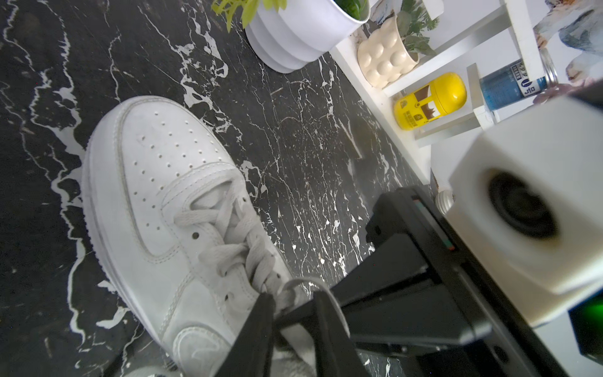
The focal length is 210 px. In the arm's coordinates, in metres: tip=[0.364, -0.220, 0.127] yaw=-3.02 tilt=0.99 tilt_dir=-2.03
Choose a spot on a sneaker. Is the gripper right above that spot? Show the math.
Sneaker: pixel (189, 257)
Going straight down, the gripper lands at: (208, 280)
Gap right in the picture ~ -0.033 m
Gap up in the picture ~ 0.018 m
Picture right, in the arm's axes = (cos(yaw), sin(yaw)) = (cos(-3.02), sin(-3.02)) = (-0.993, -0.121)
Picture up, in the arm's axes = (-sin(yaw), cos(yaw)) = (0.121, -0.993)
Move = gap right * picture right + gap up * picture up = -0.033 * (-0.993, -0.121) + 0.018 * (0.121, -0.993) = (0.035, -0.014) m
Goal = tip + move = (0.364, -0.220) + (0.035, -0.014) = (0.399, -0.234) m
Length of the move = sqrt(0.035**2 + (-0.014)**2) = 0.038 m
Lined up (within 0.02 m)? 0.038 >= 0.02, so no
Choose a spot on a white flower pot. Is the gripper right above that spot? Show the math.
White flower pot: pixel (386, 60)
Going straight down, the gripper lands at: (208, 280)
Gap right in the picture ~ 0.260 m
Gap up in the picture ~ 0.339 m
Picture right, in the arm's axes = (cos(yaw), sin(yaw)) = (cos(-3.02), sin(-3.02)) = (-0.993, -0.121)
Picture up, in the arm's axes = (-sin(yaw), cos(yaw)) = (0.121, -0.993)
Move = gap right * picture right + gap up * picture up = 0.260 * (-0.993, -0.121) + 0.339 * (0.121, -0.993) = (-0.217, -0.368) m
Goal = tip + move = (0.364, -0.220) + (-0.217, -0.368) = (0.147, -0.588) m
Length of the move = sqrt((-0.217)**2 + (-0.368)**2) = 0.427 m
Lined up (within 0.02 m)? 0.427 >= 0.02, so no
